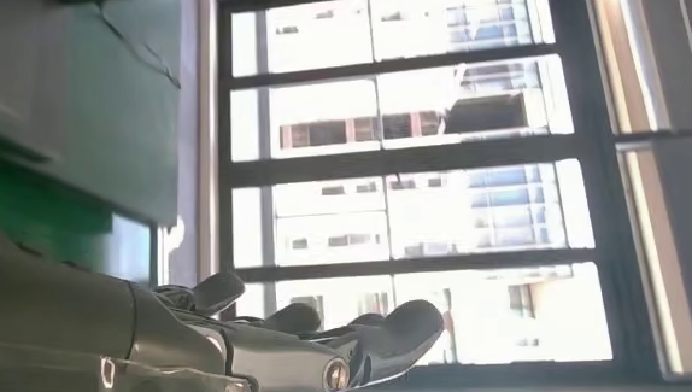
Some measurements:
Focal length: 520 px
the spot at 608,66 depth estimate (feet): 8.2
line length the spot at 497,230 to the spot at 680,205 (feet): 2.4
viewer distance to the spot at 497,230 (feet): 8.2
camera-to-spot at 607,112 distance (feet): 8.1
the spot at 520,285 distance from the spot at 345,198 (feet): 3.0
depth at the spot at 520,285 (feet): 8.0
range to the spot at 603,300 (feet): 7.6
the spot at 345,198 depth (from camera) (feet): 8.8
